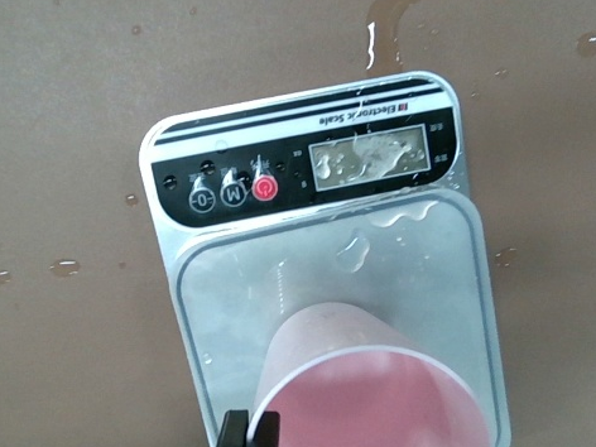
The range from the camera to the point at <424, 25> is 0.24 m.
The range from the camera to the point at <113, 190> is 0.24 m.
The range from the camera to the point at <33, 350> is 0.24 m.
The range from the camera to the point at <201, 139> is 0.21 m.
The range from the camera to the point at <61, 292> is 0.24 m.
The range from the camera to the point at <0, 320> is 0.24 m.
